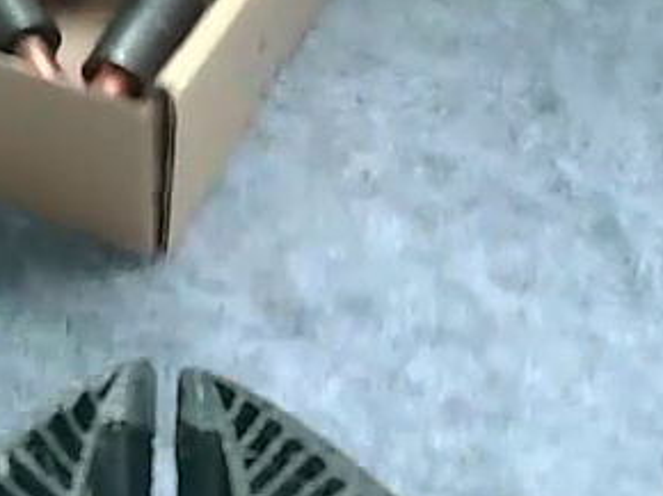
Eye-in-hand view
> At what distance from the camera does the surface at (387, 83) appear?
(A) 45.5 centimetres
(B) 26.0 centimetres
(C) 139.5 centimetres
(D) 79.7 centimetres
(B) 26.0 centimetres
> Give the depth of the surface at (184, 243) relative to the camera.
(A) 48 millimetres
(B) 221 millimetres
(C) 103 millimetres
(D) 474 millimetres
(B) 221 millimetres
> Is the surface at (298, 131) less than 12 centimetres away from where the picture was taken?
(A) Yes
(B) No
(B) No
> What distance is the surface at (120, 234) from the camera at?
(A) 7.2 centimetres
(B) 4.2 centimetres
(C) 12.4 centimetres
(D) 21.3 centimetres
(D) 21.3 centimetres
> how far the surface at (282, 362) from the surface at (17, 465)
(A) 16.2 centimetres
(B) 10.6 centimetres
(B) 10.6 centimetres
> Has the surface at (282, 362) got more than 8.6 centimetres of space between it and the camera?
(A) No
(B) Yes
(B) Yes
